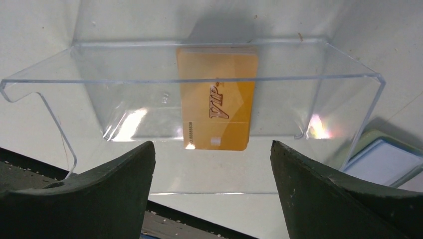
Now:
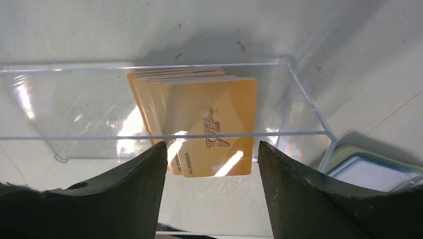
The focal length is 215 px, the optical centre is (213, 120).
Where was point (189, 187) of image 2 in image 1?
[223, 172]
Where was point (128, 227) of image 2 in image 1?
on the gripper
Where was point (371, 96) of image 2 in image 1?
[397, 84]
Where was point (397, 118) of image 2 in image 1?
[416, 105]
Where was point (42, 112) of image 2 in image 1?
[106, 87]
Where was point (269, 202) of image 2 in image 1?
on the gripper
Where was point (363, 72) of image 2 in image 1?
[393, 62]
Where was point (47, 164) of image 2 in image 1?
[91, 144]
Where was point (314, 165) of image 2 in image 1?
[341, 149]
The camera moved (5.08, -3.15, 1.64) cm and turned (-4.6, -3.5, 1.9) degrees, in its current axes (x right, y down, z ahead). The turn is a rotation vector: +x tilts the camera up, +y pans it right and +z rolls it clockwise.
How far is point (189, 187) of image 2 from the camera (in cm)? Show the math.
In image 1: (223, 172)
Lens distortion: small
With the camera's turn undone = (223, 172) rotated by (4.6, 3.5, -1.9) degrees = (237, 154)
Parallax in x = 237 - 189 = 48 px
Pixels from centre = 237 - 213 = 24 px
Depth = (focal length · move right - pixels from centre · move ahead) / parallax = (215 · 5.08 - 24 · 1.64) / 48 = (1092.2 - 39.36) / 48 = 1052.84 / 48 = 21.9 cm
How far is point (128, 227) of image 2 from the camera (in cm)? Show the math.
In image 1: it moves with the camera, so can't triangulate
Depth by eye ≈ 8.0 cm
